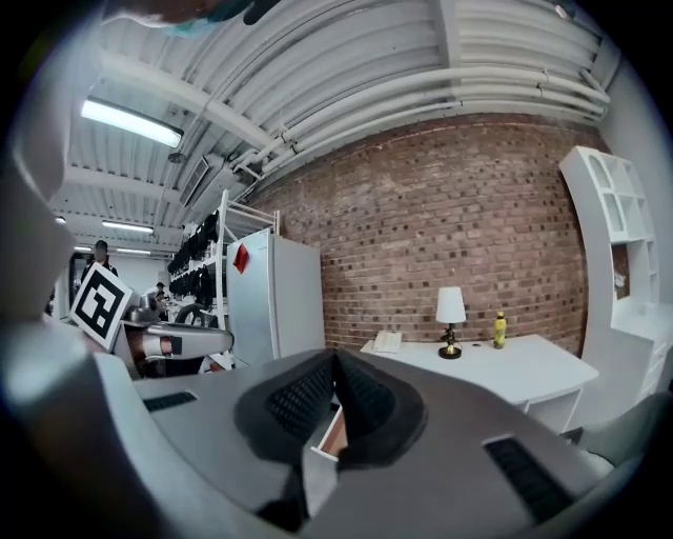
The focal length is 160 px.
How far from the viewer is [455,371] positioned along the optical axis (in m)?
0.536

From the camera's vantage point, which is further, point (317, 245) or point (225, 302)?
point (317, 245)

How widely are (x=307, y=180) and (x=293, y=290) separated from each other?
1178 mm

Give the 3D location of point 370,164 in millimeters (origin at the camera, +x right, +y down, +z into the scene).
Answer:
(274, -890, 1170)

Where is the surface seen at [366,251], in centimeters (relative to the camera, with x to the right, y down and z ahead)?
(21.2, -14.2, 116.2)

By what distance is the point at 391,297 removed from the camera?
3.462 ft

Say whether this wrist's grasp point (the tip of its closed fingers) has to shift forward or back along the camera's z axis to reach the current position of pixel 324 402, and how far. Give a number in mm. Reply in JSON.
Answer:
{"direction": "back", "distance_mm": 21}

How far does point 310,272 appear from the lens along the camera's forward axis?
3.763 ft

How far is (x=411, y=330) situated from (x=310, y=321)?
2.318 feet

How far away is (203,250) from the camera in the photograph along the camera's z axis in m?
1.183

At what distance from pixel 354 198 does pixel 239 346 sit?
56.17 inches

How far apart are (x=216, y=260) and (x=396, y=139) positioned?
5.775ft

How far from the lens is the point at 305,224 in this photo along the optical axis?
145.6 centimetres

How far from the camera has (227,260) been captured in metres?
1.012

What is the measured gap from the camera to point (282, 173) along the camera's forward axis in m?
1.661

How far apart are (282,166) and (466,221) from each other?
5.734ft

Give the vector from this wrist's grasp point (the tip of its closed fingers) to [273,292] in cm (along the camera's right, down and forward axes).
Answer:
(-34.5, 6.8, 71.4)

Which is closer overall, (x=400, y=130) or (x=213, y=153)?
(x=400, y=130)

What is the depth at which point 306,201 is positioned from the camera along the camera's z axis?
4.827 feet

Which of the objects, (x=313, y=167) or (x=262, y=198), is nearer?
(x=313, y=167)

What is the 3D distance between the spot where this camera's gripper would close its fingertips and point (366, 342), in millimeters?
1151

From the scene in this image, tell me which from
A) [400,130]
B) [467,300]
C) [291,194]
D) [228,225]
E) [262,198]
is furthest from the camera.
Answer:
[262,198]

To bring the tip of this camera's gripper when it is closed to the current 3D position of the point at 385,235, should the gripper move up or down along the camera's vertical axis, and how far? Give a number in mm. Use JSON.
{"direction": "up", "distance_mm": 304}

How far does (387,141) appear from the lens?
1105 millimetres

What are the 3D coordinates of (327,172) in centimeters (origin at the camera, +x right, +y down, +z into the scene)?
(-10.3, -94.6, 137.4)

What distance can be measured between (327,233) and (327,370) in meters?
1.301

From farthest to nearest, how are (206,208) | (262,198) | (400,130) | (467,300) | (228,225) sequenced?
(206,208) > (262,198) > (228,225) > (400,130) > (467,300)
